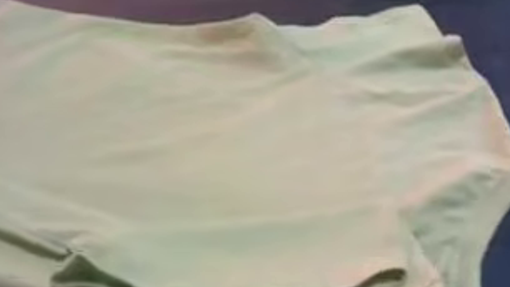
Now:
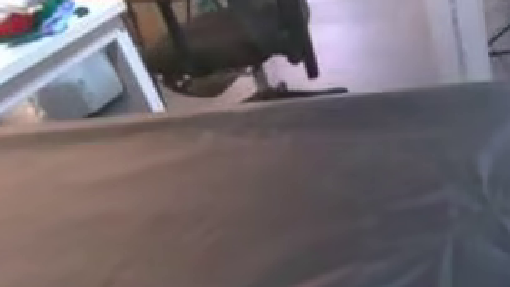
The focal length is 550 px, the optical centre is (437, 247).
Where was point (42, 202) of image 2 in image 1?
[116, 15]
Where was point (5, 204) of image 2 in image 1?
[79, 11]
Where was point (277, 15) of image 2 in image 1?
out of view
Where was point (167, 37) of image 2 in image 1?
out of view
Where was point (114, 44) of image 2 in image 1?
out of view
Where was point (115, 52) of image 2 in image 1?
out of view
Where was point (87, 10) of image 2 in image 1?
out of view
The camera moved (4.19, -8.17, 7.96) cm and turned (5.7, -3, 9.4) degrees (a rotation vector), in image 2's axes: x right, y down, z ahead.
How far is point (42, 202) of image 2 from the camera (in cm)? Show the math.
In image 1: (116, 15)
Lens distortion: small
Without the rotation = (116, 15) rotated by (-5.7, 3, -9.4) degrees = (136, 132)
Disparity in x = 136 - 42 = 94 px
Pixels from centre = 136 - 437 = -301 px
Depth = (focal length * move right - pixels from centre * move ahead) / disparity = (550 * 4.19 - (-301) * 7.96) / 94 = (2304.5 - (-2395.96)) / 94 = 4700.46 / 94 = 50.0 cm
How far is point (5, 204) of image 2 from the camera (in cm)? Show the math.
In image 1: (79, 11)
Lens distortion: too large to triangulate
Depth by eye ≈ 51.0 cm
